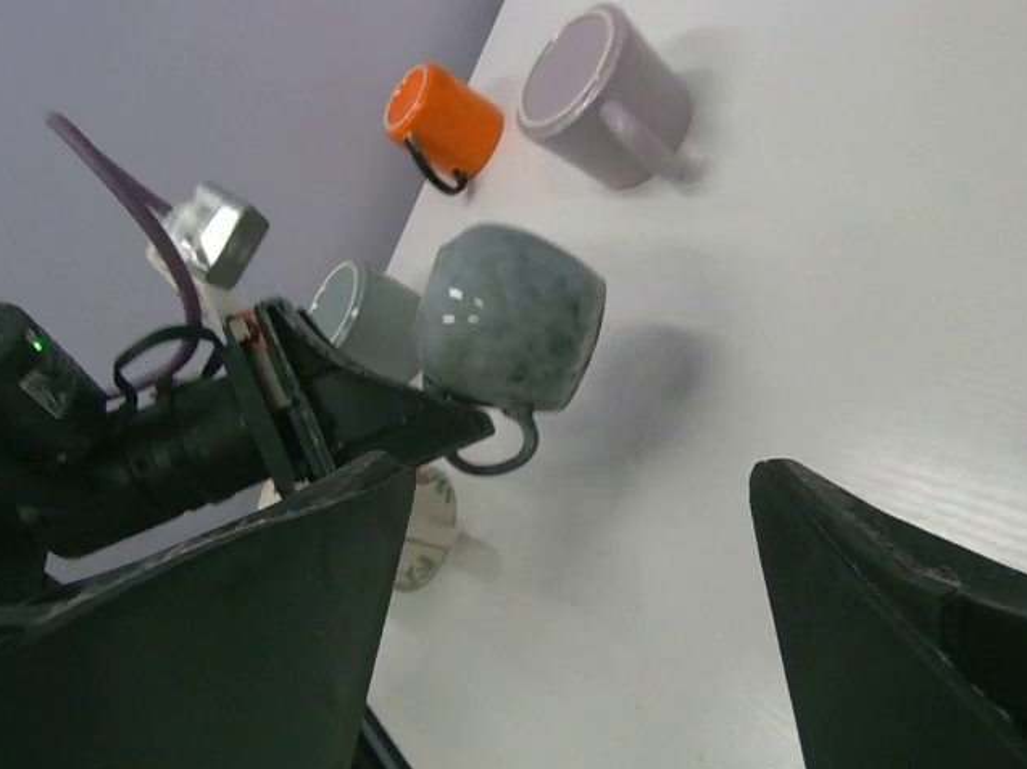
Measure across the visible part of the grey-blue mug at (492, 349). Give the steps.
Physical size: about 8.6 cm
Edges: (417, 320), (578, 384)
Apparent size = sqrt((578 - 417)^2 + (384 - 320)^2) = 173 px
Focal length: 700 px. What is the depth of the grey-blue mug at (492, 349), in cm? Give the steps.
Distance from the camera = focal length * physical size / apparent size = 700 * 8.6 / 173 = 34.8 cm
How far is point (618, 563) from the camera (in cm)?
40.6
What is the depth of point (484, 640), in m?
0.465
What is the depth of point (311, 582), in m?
0.093
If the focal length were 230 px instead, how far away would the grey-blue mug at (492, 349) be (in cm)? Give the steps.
Distance from the camera = focal length * physical size / apparent size = 230 * 8.6 / 173 = 11.4 cm
